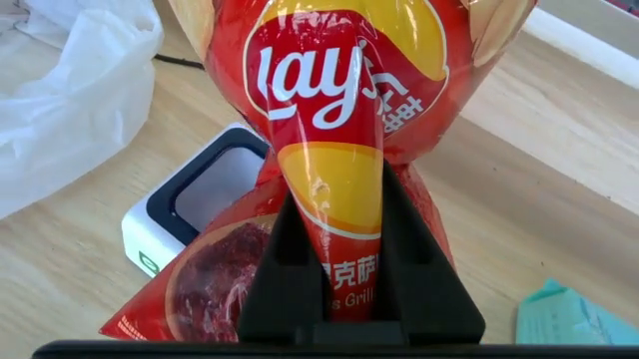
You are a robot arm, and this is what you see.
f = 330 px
<question>Need depth of the surface at x=335, y=174 from the camera. [inches] Just the number.</question>
<answer>2.7</answer>
<question>How far is the surface at x=317, y=170 from me, looking through this camera, in inches? Just the number.</question>
<answer>2.7</answer>
<question>Which is farther out, the surface at x=24, y=132 or the surface at x=525, y=285?</question>
<answer>surface at x=525, y=285</answer>
